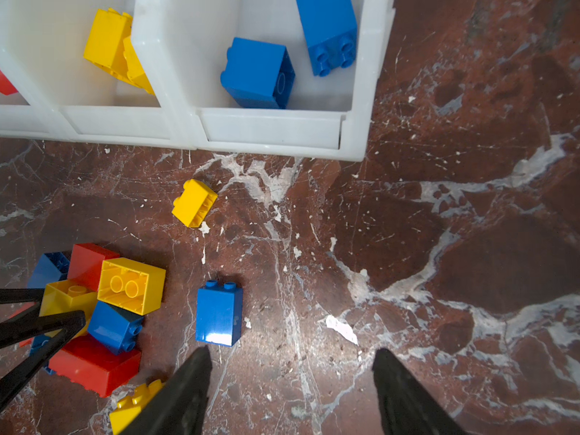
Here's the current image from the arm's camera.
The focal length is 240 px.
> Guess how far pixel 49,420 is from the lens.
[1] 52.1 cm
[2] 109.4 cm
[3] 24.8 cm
3
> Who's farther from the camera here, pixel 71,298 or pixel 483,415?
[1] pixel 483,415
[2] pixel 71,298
2
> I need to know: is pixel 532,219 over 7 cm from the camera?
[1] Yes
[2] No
1
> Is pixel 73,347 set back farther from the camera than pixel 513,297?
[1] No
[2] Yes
2
